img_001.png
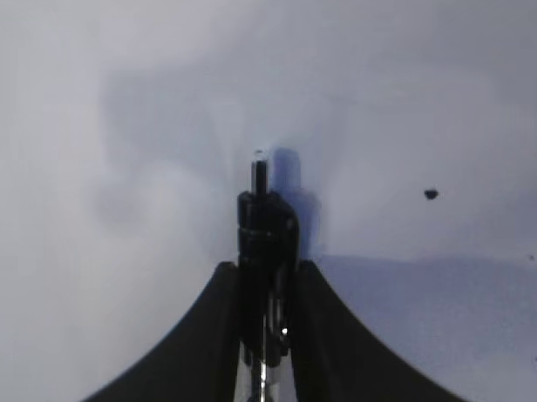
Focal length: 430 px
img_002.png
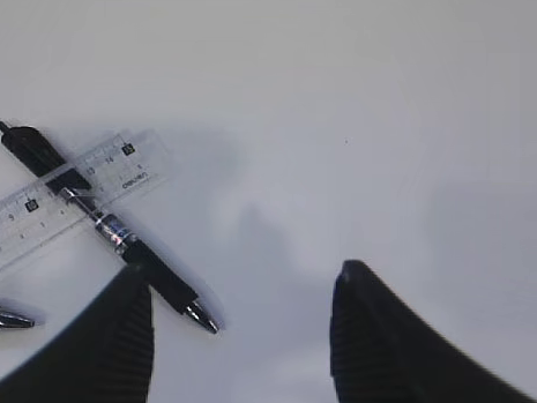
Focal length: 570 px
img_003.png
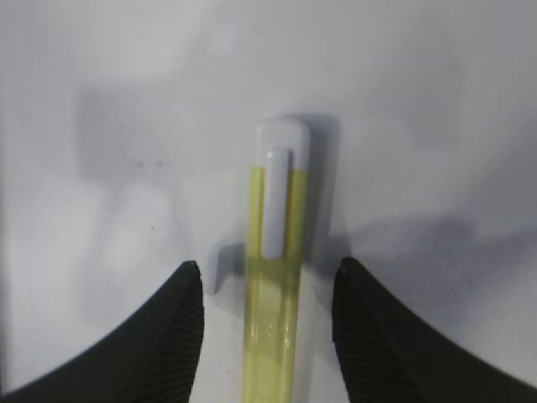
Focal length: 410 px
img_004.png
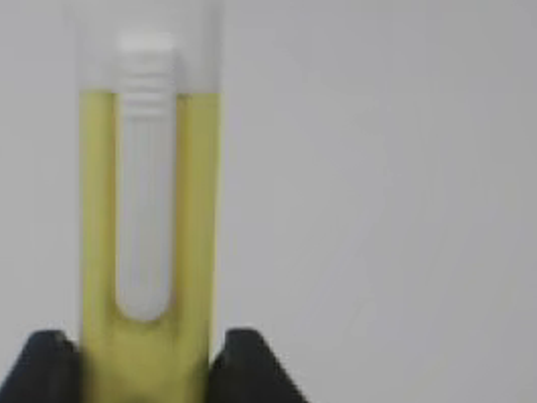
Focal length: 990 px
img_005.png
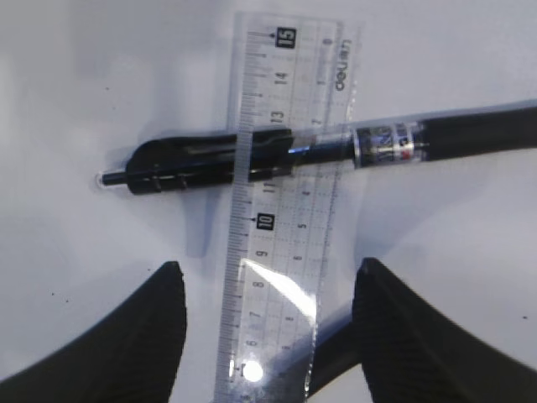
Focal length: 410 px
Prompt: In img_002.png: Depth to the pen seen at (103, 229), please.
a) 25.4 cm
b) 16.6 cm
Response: a)

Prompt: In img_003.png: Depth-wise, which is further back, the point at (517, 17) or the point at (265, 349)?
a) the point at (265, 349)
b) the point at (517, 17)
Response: a)

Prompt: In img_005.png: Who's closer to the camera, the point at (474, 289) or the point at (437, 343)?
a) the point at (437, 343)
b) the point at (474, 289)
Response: a)

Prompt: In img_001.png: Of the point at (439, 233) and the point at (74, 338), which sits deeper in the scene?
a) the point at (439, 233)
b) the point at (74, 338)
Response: b)

